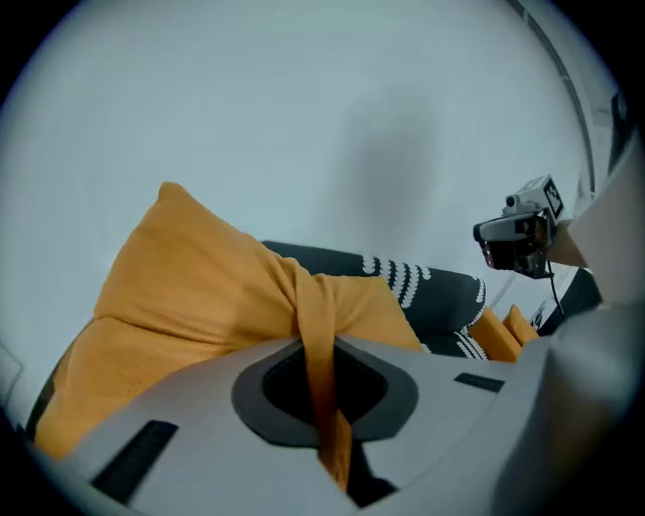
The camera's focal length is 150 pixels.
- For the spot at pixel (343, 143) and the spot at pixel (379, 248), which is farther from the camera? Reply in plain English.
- Checking the spot at pixel (343, 143) against the spot at pixel (379, 248), the farther from the camera turns out to be the spot at pixel (379, 248).
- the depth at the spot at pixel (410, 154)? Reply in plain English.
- The spot at pixel (410, 154) appears at a camera distance of 40.2 cm.
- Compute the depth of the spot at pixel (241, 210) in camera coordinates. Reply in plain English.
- The scene depth at the spot at pixel (241, 210) is 46.8 cm.
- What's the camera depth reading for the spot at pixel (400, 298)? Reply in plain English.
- The camera is separated from the spot at pixel (400, 298) by 54.1 cm.
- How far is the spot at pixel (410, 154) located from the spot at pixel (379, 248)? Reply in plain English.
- As the crow flies, the spot at pixel (410, 154) to the spot at pixel (379, 248) is 34.5 cm.
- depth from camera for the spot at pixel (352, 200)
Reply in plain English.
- The distance from the camera to the spot at pixel (352, 200) is 47.3 cm.
